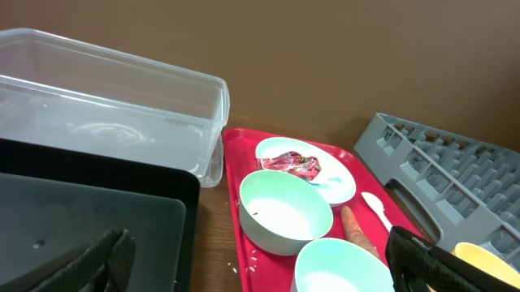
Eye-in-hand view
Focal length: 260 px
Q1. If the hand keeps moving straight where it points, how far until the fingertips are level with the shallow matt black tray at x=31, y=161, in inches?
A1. The remaining forward travel before the fingers are even with the shallow matt black tray is 7.1 in.

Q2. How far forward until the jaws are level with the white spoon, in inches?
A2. The axial distance from the jaws to the white spoon is 11.6 in.

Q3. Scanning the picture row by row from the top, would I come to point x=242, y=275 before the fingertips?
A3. No.

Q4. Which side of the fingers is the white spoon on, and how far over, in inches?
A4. The TCP must translate sideways to align with the white spoon, by 7.8 in right.

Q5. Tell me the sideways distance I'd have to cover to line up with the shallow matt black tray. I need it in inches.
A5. With respect to the gripper tips, the lateral displacement of the shallow matt black tray is 10.0 in left.

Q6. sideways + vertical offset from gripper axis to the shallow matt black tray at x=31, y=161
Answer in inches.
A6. To center the shallow matt black tray at x=31, y=161 on the tool axis, the gripper moves 10.0 in left and 2.7 in down.

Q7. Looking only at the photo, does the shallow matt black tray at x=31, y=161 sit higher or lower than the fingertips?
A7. In the photo, the shallow matt black tray at x=31, y=161 appears higher than the fingertips.

